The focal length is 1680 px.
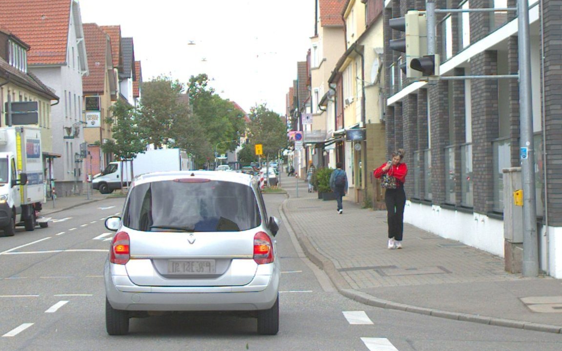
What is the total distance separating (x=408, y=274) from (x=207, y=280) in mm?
8420

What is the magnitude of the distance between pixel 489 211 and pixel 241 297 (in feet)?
48.6

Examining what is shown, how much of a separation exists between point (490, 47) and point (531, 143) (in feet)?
14.4

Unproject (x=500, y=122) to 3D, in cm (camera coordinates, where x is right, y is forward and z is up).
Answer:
(358, 2751, 85)

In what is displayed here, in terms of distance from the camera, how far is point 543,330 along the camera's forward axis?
664 inches

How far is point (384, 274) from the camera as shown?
924 inches

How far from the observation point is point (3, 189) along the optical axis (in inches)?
1728

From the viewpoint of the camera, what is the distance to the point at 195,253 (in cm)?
1495

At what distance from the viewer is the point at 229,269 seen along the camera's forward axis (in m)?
15.0

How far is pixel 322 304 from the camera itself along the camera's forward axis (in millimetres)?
19713

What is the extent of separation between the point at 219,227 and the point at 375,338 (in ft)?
6.30

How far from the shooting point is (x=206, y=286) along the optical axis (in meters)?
14.9

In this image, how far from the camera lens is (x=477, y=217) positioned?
3109 centimetres

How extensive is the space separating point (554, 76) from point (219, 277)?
429 inches

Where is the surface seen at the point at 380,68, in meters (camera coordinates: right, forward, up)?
(3.49, 59.24, 3.75)

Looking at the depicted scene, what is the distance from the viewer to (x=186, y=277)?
14978 mm

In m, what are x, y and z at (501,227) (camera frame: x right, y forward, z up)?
(3.65, 27.85, -0.86)
